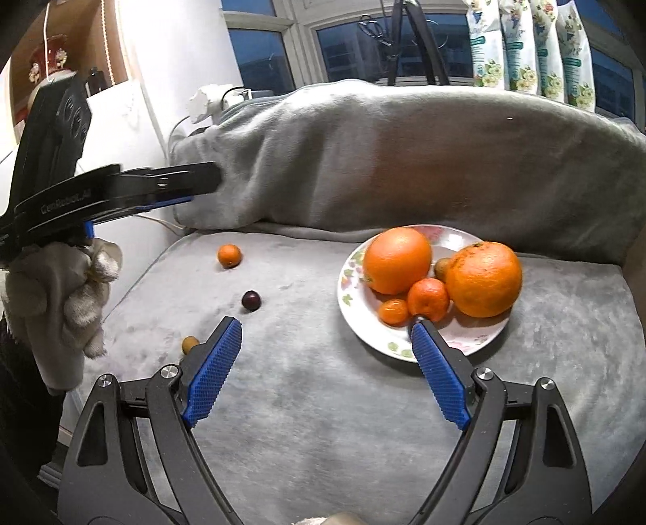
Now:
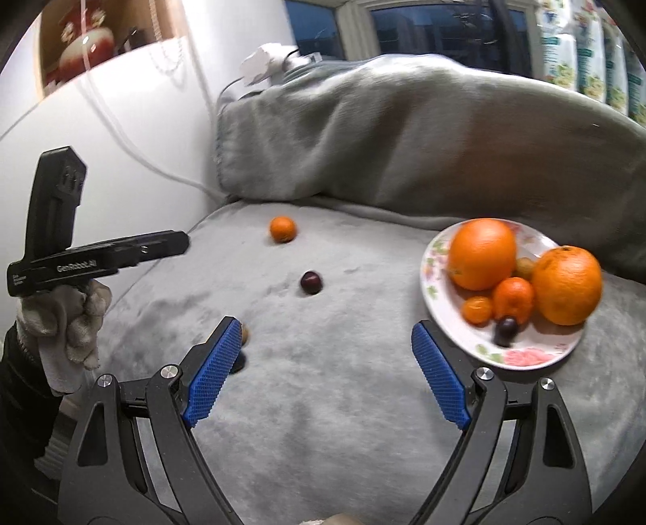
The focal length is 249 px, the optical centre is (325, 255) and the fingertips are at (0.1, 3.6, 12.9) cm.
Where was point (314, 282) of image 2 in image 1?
[253, 300]
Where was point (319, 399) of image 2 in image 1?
[258, 397]
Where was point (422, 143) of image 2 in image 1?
[339, 165]
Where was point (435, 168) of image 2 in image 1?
[352, 187]
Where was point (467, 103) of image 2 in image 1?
[373, 124]
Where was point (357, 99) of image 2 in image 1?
[279, 133]
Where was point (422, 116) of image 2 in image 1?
[337, 141]
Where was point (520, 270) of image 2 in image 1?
[438, 270]
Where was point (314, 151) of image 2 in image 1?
[249, 183]
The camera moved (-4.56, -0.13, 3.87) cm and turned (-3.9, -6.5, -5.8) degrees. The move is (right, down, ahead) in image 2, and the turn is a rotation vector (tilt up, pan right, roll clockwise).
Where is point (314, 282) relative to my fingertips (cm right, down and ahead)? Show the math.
Same point in image 1: (253, 300)
Lens distortion: too large to triangulate
Estimated depth: about 25.2 cm
Right of the camera = (x - centre x) * depth / focal length = (314 - 325) * 25.2 / 249 = -1.1 cm
Down from the camera = (y - centre y) * depth / focal length = (282 - 255) * 25.2 / 249 = 2.7 cm
Offset = (right, down, depth) - fingertips = (-1.1, 2.7, 25.2) - (0.1, 3.6, 12.9) = (-1.2, -0.9, 12.3) cm
Would closing now pinch that exact spot? no
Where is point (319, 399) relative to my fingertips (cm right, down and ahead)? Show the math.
Same point in image 1: (258, 397)
Lens distortion: too large to triangulate
Estimated depth: about 16.9 cm
Right of the camera: about -0.4 cm
Down from the camera: about 11.1 cm
Offset = (right, down, depth) - fingertips = (-0.4, 11.1, 16.9) - (0.1, 3.6, 12.9) = (-0.5, 7.5, 4.0) cm
Would closing now pinch that exact spot? no
